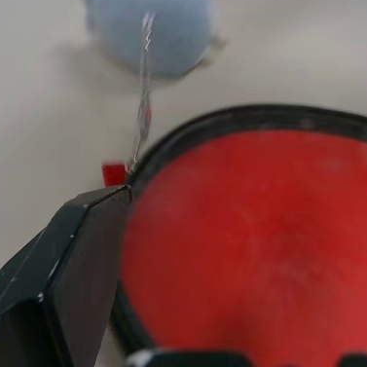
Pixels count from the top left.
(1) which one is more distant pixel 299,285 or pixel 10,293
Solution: Pixel 299,285.
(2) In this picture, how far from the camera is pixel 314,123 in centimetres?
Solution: 21.4 cm.
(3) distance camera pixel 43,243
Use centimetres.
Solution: 7.0 cm.
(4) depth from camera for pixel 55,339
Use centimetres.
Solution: 6.4 cm.
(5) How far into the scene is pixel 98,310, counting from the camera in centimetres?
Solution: 7.9 cm.
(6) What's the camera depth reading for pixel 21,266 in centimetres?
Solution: 6.7 cm.
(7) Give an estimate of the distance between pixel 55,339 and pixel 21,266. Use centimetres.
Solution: 1.3 cm.
